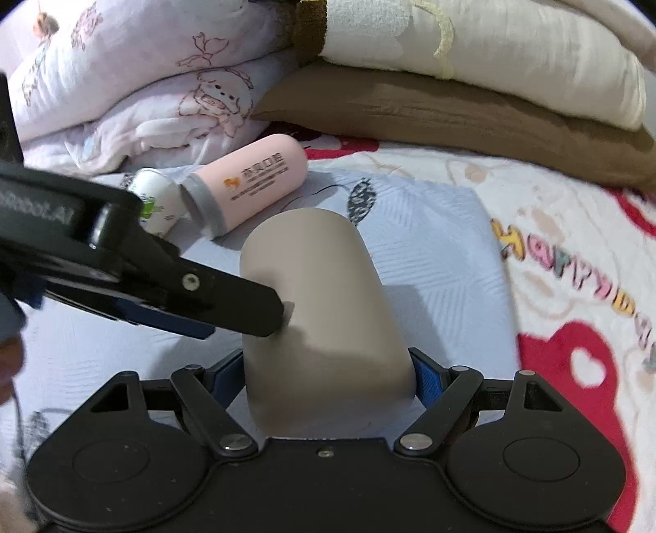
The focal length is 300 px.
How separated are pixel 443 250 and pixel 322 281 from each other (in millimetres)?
152

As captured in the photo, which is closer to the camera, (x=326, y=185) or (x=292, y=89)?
(x=326, y=185)

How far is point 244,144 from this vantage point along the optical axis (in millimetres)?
383

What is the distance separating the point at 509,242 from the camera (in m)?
0.26

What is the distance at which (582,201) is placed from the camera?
0.28m

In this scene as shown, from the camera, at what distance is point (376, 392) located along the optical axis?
96 millimetres

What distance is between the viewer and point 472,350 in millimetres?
176

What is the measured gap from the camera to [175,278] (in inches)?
2.86

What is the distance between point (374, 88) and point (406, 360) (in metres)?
0.35

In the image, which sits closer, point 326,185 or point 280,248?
point 280,248

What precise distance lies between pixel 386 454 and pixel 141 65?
17.42 inches

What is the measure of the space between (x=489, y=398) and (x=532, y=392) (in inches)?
0.59

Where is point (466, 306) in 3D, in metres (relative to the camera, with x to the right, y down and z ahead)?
(0.098, 0.015, 0.196)

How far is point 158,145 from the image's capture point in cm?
32.9

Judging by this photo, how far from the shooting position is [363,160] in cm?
34.1

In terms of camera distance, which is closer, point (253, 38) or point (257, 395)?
point (257, 395)

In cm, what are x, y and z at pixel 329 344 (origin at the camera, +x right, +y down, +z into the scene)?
(0.2, 1.9, 9.8)

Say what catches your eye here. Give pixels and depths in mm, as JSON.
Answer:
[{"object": "brown pillow", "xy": [451, 111], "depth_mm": 313}, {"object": "plain tan cup", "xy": [324, 312], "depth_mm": 105}]
